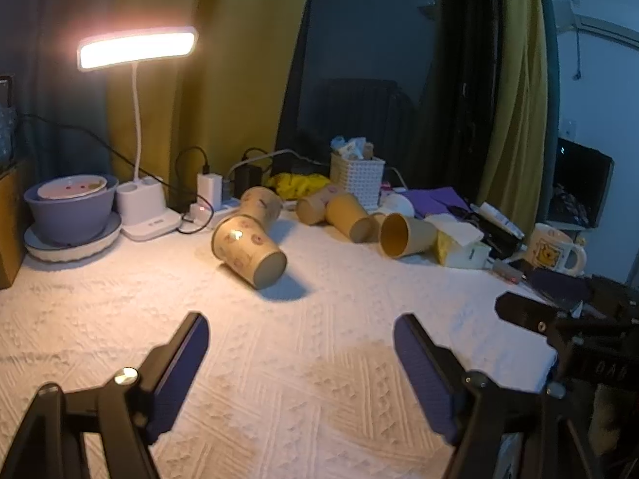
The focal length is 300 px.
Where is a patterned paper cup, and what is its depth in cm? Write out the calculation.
Location: (248, 248)
Edge pixels: (219, 225), (281, 275)
Size in the image = √((281 − 219)² + (275 − 225)²) = 80 px
True size ≈ 10.0 cm
Distance = focal length × true size ÷ size in the image = 300 × 10.0 ÷ 80 = 37.5 cm
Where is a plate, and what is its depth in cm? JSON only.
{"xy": [75, 252], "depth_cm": 32.8}
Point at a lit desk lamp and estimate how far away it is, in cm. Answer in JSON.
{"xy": [137, 49], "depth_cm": 26.5}
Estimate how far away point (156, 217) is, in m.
0.480
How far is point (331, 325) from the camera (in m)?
0.312
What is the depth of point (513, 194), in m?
0.967
